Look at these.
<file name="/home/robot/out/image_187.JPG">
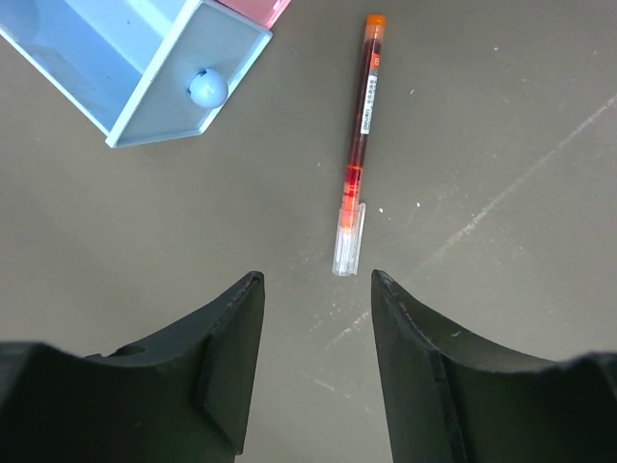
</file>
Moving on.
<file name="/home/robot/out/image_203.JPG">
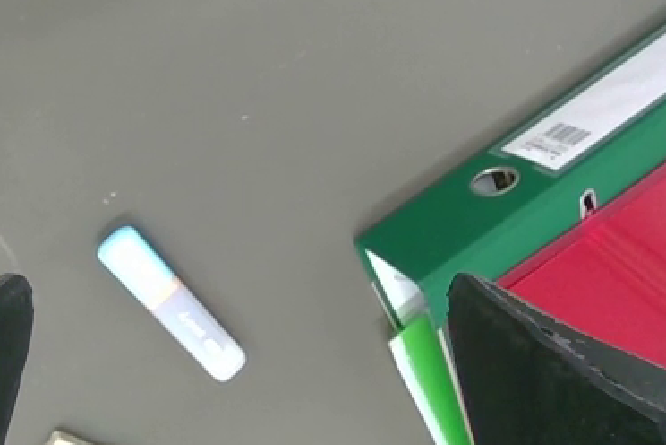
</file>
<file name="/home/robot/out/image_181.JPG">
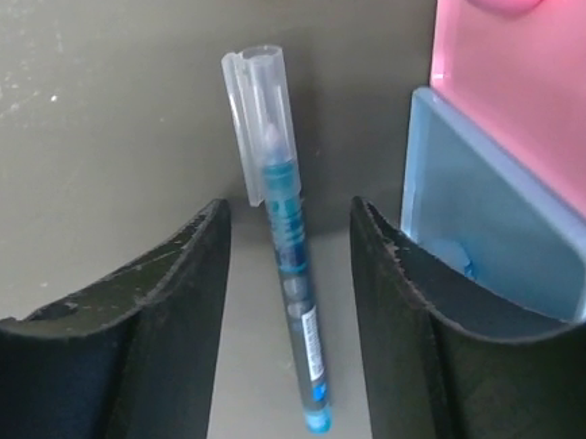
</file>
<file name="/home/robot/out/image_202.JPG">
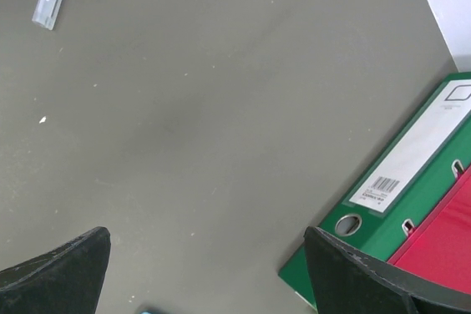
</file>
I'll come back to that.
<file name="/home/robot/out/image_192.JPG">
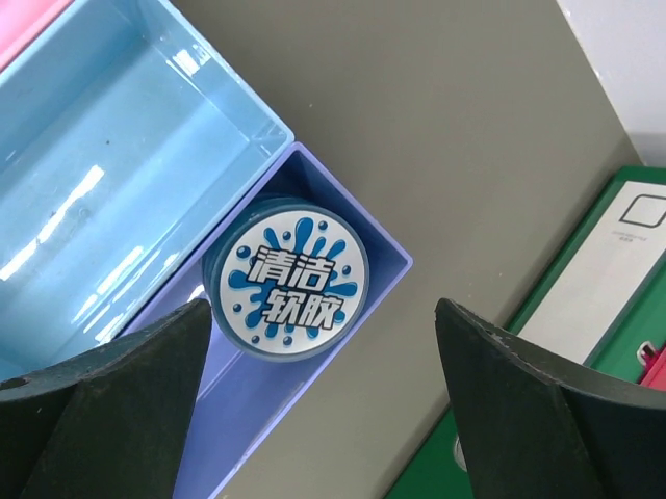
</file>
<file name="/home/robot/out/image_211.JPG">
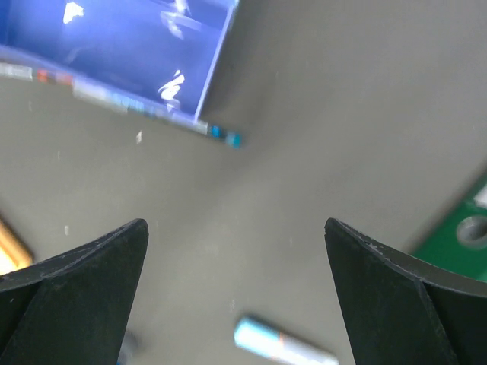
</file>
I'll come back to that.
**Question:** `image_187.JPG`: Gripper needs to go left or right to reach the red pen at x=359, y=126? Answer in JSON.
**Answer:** {"result": "right"}

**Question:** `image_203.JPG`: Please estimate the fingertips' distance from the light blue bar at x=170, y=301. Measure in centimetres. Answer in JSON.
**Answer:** {"result_cm": 24.6}

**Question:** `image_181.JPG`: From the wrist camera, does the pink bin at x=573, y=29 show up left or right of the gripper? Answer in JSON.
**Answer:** {"result": "right"}

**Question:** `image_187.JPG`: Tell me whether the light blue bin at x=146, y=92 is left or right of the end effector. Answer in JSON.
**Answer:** {"result": "left"}

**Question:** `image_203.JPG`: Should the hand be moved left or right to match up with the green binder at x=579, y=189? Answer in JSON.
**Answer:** {"result": "right"}

